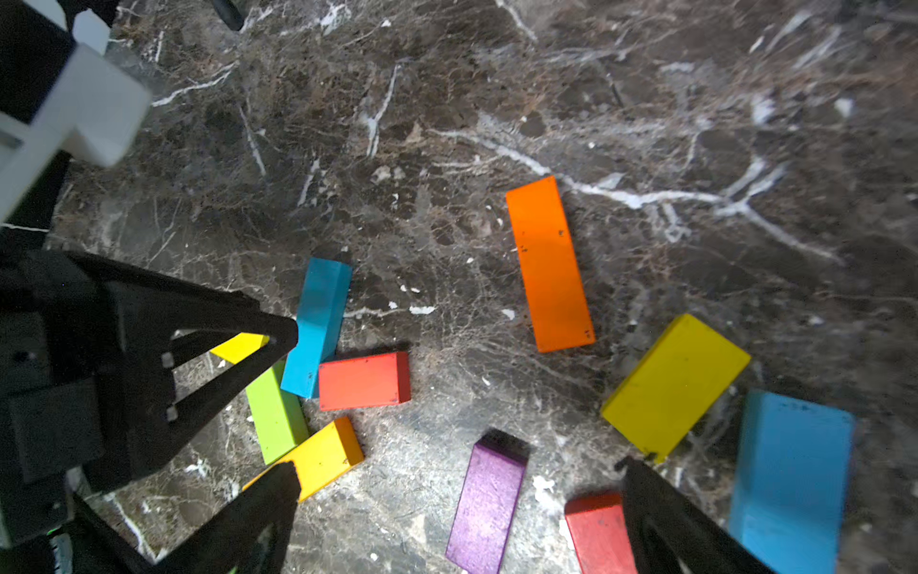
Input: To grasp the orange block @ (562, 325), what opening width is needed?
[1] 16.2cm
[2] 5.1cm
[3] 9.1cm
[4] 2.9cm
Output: [4] 2.9cm
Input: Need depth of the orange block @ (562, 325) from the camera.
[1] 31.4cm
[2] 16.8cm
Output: [2] 16.8cm
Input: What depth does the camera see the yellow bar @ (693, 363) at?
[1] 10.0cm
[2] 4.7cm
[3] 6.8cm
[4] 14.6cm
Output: [4] 14.6cm
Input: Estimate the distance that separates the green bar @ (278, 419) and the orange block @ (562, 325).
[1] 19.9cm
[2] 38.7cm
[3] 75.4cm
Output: [1] 19.9cm
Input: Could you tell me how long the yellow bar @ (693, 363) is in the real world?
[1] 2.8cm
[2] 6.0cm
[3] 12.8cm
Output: [2] 6.0cm
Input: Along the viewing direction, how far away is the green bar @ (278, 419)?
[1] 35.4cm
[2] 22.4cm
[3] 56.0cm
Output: [2] 22.4cm
